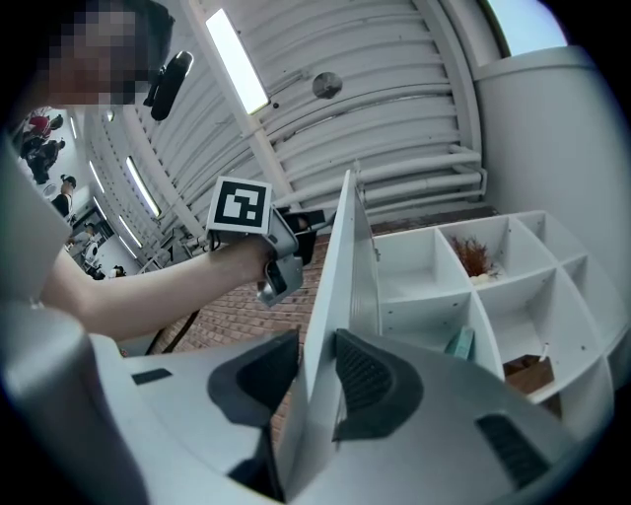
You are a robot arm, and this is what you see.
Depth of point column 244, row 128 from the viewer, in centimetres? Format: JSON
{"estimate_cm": 104.4}
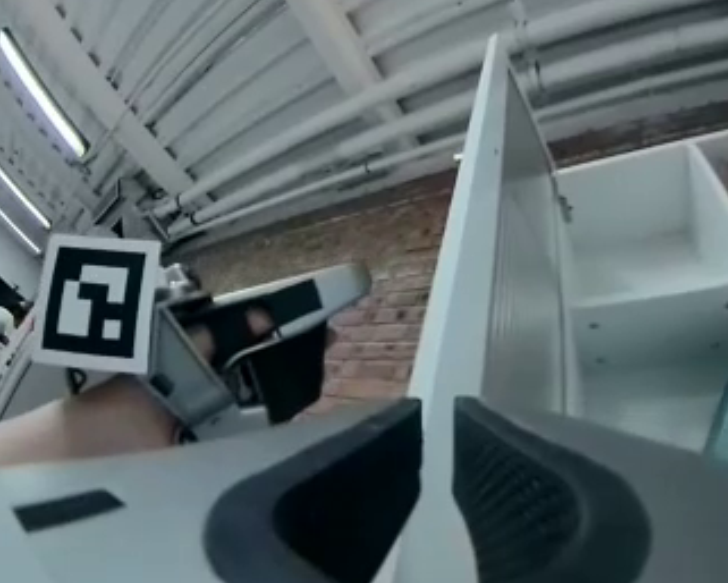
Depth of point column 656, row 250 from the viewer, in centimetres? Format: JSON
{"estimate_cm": 57.6}
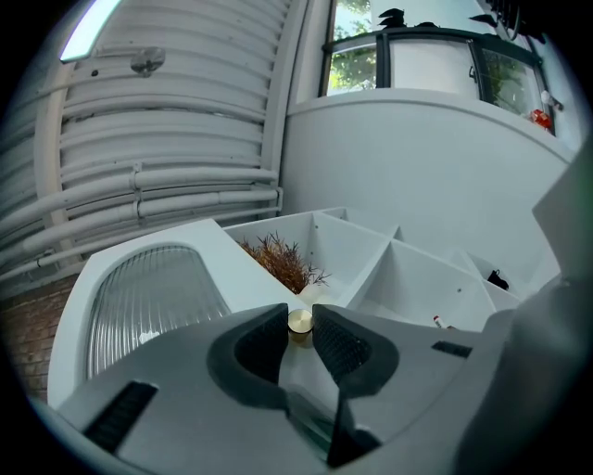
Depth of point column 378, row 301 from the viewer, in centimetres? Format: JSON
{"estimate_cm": 44.8}
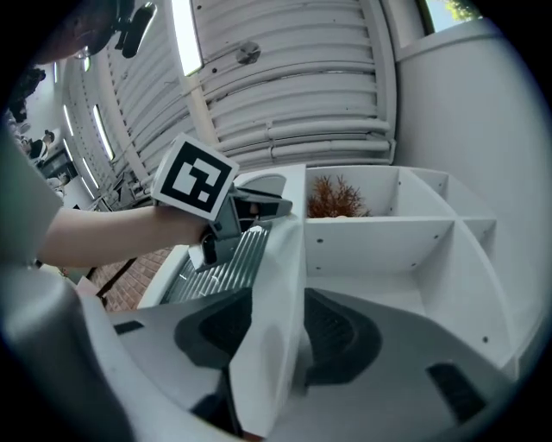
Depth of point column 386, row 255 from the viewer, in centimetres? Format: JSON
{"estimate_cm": 27.6}
